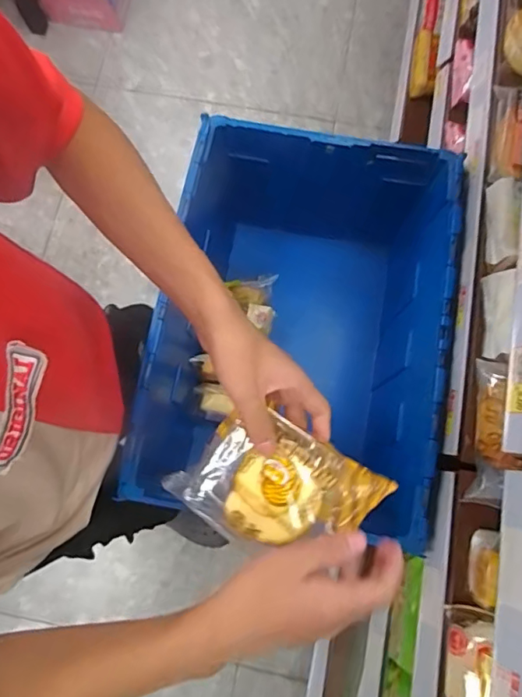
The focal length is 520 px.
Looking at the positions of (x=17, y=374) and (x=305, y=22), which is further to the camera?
(x=305, y=22)

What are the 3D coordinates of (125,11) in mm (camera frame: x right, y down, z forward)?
(-470, -1172, 1807)

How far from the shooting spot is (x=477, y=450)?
686 mm

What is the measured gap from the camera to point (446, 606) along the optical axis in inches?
25.64

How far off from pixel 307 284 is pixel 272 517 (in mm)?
710

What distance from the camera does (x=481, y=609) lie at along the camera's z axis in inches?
24.73

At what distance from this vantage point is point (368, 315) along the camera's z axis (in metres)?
1.04

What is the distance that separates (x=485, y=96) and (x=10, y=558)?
0.96 m

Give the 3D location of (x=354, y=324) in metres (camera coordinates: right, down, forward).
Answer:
(0.191, -0.049, 1.064)

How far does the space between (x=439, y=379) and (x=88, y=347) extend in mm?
467

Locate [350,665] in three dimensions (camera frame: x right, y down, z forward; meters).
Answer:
(0.201, 0.708, 1.161)

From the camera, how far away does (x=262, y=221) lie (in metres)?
1.07

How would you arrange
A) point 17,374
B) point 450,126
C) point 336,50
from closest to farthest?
point 17,374
point 450,126
point 336,50

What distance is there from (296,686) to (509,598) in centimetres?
100.3

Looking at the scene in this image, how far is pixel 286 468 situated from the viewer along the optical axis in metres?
0.44

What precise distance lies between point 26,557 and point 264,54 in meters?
1.80

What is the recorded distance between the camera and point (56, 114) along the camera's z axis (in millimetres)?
393

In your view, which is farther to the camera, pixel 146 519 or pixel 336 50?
pixel 336 50

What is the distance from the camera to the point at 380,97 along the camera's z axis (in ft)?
5.58

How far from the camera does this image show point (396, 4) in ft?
5.92

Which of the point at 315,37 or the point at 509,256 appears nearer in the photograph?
the point at 509,256

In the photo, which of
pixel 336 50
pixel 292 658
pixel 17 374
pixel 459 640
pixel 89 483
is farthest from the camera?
pixel 336 50

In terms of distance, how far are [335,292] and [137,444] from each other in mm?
543
